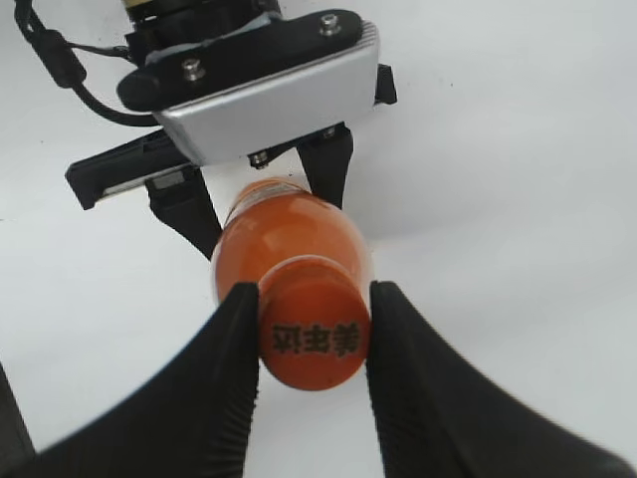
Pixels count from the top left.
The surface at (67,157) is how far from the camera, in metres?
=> 0.329 metres
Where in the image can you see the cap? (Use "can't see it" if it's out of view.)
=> (313,337)
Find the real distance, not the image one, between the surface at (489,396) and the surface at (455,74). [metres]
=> 0.330 metres
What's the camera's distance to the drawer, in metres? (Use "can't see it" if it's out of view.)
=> can't see it
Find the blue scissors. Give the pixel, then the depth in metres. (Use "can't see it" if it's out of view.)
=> can't see it
